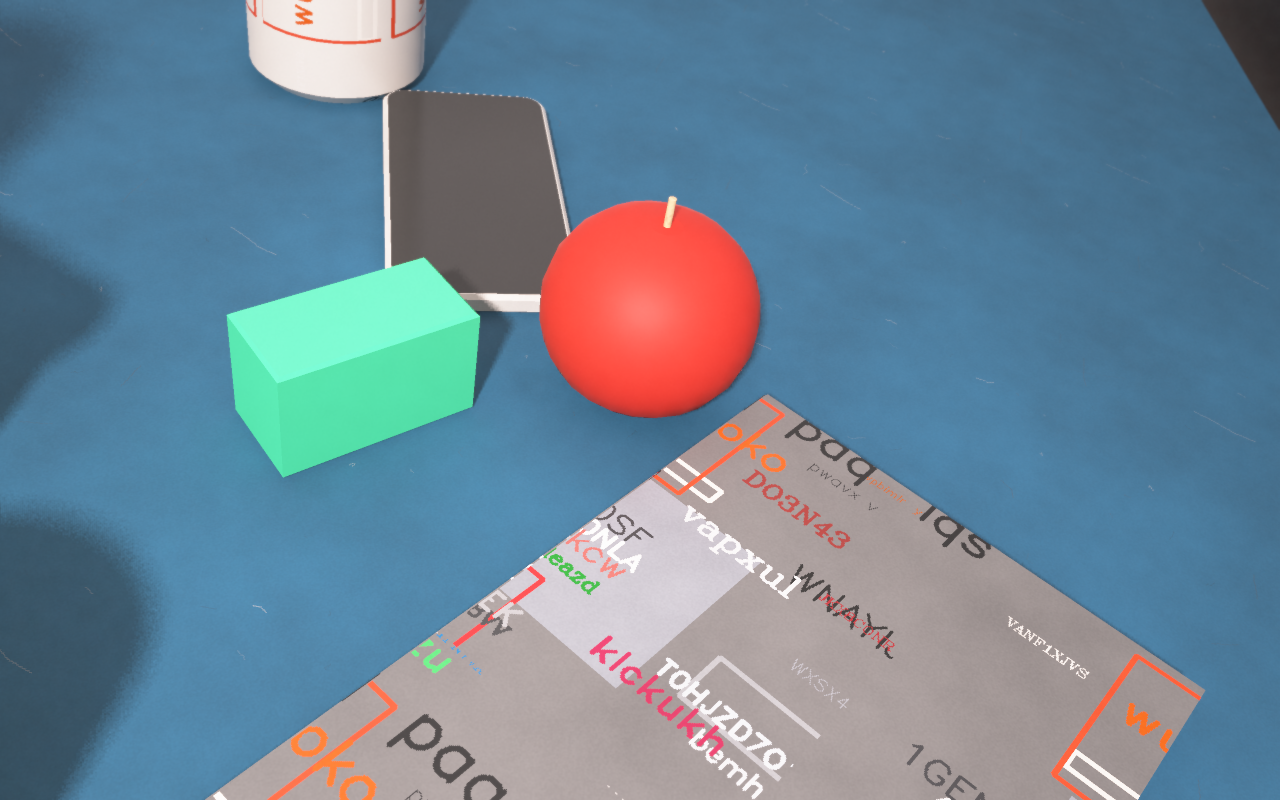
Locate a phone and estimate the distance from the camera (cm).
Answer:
[473,193], 48.0 cm

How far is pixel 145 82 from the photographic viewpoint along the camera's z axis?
518mm

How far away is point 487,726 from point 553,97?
35.0 cm

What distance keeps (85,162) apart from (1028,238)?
0.398 m

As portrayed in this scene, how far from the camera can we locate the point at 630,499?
0.358 m

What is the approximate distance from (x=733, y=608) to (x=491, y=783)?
0.086 m

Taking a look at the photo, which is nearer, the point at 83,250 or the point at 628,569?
the point at 628,569

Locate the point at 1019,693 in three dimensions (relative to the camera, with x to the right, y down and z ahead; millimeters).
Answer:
(104, 80, 327)

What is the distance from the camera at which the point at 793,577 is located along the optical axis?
0.345 meters

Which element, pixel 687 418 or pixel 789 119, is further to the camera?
pixel 789 119

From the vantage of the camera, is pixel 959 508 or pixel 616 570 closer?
pixel 616 570

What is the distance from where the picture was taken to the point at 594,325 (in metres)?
0.368

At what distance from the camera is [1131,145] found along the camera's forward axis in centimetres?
62.2

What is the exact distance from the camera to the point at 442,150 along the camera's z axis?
1.640ft

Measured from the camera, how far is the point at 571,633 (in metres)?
0.319

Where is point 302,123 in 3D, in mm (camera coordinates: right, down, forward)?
(-145, -119, 514)

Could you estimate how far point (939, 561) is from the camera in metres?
0.359

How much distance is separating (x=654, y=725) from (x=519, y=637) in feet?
0.140
